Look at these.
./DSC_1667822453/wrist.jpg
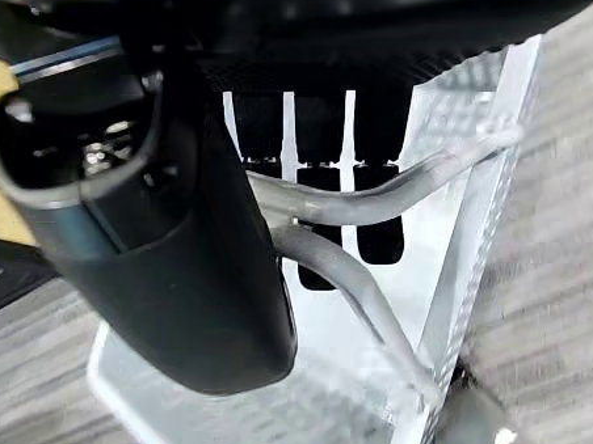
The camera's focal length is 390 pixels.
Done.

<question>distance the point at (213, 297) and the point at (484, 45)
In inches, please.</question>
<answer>2.4 in.</answer>
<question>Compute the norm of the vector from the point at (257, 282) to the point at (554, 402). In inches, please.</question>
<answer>23.6 in.</answer>
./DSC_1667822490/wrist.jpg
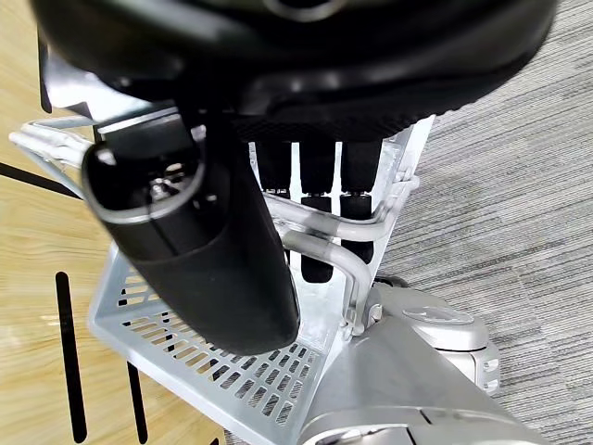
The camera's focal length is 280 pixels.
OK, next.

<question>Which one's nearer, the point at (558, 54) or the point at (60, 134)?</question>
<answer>The point at (60, 134).</answer>
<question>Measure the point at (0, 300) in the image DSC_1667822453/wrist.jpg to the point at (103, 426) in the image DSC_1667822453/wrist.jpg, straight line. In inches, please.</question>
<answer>17.6 in.</answer>
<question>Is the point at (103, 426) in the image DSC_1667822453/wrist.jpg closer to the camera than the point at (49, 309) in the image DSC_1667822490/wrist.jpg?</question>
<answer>No.</answer>
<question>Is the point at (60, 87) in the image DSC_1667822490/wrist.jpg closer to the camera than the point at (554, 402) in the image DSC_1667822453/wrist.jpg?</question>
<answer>Yes.</answer>
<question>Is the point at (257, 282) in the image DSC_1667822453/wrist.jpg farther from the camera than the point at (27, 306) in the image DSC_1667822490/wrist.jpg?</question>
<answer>No.</answer>
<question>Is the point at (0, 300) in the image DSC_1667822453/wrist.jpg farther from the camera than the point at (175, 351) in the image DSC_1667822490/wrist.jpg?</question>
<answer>Yes.</answer>
